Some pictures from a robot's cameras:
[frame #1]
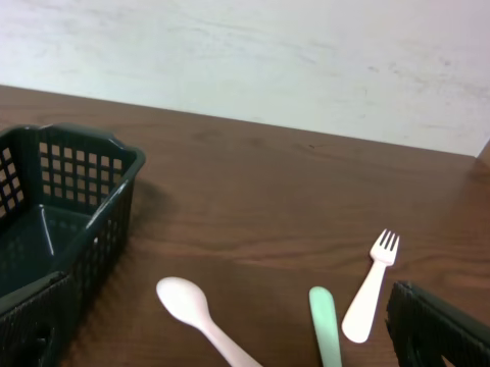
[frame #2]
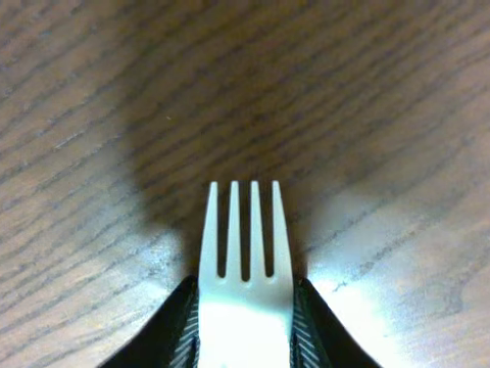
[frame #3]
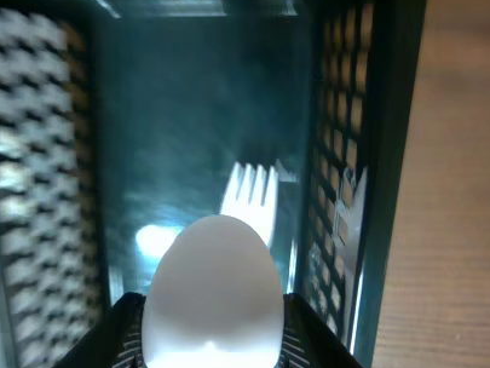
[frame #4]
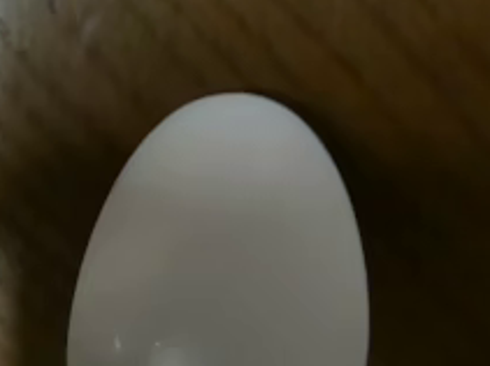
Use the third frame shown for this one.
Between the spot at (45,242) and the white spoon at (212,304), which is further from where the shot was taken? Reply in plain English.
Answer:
For the white spoon at (212,304) versus the spot at (45,242), the deeper object is the spot at (45,242).
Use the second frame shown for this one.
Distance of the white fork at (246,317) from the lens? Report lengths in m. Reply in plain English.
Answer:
From the lens, the white fork at (246,317) is about 0.091m away.
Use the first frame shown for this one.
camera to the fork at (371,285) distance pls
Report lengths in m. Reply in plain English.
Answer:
The depth of the fork at (371,285) is 0.327m.
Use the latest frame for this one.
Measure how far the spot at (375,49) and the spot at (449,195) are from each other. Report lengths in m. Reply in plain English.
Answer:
The spot at (375,49) and the spot at (449,195) are 0.019m apart.
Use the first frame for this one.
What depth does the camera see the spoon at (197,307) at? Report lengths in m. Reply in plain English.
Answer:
The camera is separated from the spoon at (197,307) by 0.269m.
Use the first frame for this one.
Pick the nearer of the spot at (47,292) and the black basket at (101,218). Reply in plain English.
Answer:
Weighing the spot at (47,292) against the black basket at (101,218) for camera distance, the nearer is the spot at (47,292).
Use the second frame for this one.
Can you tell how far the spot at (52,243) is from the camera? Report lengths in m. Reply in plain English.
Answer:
The spot at (52,243) lies at roughly 0.092m from the camera.
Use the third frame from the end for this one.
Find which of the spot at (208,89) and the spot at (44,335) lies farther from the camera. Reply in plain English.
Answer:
Given the spot at (208,89) and the spot at (44,335), the farther one from the lens is the spot at (44,335).
